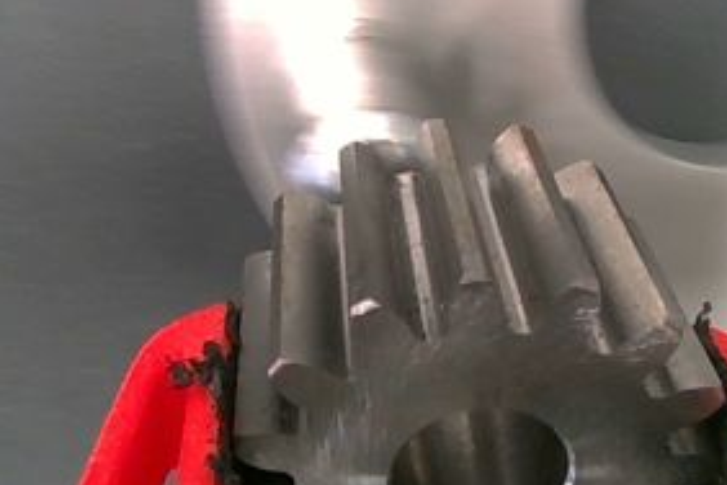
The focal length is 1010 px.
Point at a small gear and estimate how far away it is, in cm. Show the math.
Location: (478, 380)
Endpoints: (234, 446), (680, 307)
Apparent size = √((680 − 234)² + (446 − 307)²) = 467 px
Actual size ≈ 3.7 cm
Depth = focal length × actual size / apparent size = 1010 × 3.7 / 467 = 8.0 cm
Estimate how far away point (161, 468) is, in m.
0.08
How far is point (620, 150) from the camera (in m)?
0.14
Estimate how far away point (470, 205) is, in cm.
8.6
